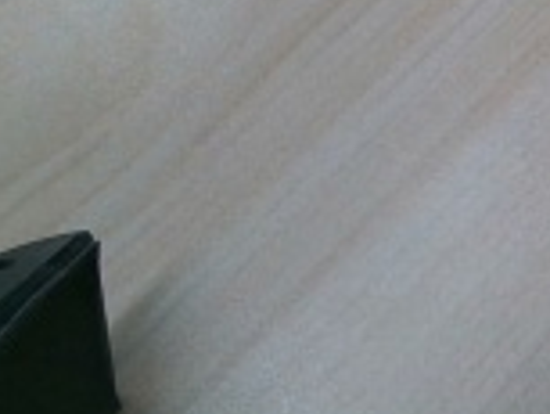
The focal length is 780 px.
Q: Could you estimate how far the spot at pixel x=523, y=289 is from the camera? [cm] Leave out the unit.
A: 10.0
Q: Which object, the spot at pixel x=55, y=358 or the spot at pixel x=501, y=257, has more distance to the camera?
A: spot at pixel x=501, y=257
Q: I'm trying to figure out if the spot at pixel x=174, y=333 or the spot at pixel x=98, y=325 is closer to the camera. Which?
A: spot at pixel x=98, y=325
Q: How far does the spot at pixel x=336, y=145 lie from the point of view of this shot? [cm] Leave out the unit.
A: 11.5
Q: How far does the camera sit from the spot at pixel x=508, y=390? [cm] Leave out the unit.
A: 9.5
